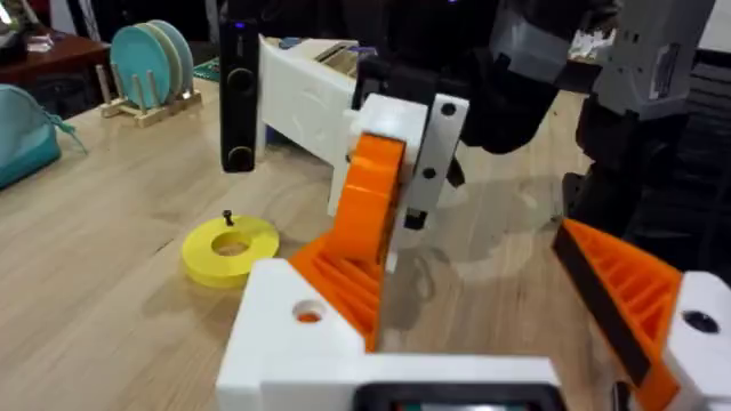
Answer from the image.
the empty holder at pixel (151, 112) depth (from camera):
24.4 inches
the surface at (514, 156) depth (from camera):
24.5 inches
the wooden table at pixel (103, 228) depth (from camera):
16.7 inches
